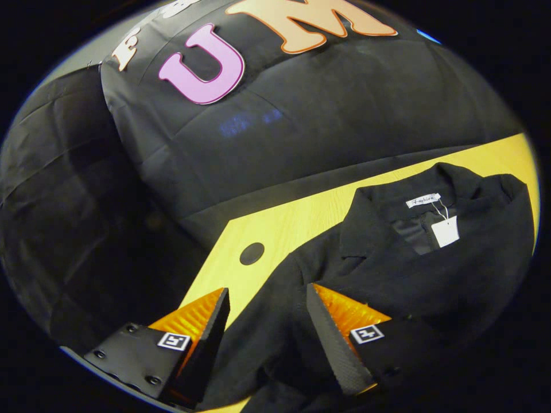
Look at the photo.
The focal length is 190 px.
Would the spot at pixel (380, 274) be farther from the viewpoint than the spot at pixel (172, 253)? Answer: No
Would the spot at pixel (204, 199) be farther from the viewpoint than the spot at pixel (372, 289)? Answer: Yes
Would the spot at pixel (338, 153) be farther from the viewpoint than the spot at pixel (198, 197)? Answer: No
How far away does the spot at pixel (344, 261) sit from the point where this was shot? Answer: 8.3 inches
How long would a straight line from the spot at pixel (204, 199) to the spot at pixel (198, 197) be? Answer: 1.2 inches
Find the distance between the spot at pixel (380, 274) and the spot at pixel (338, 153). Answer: 14.3 inches
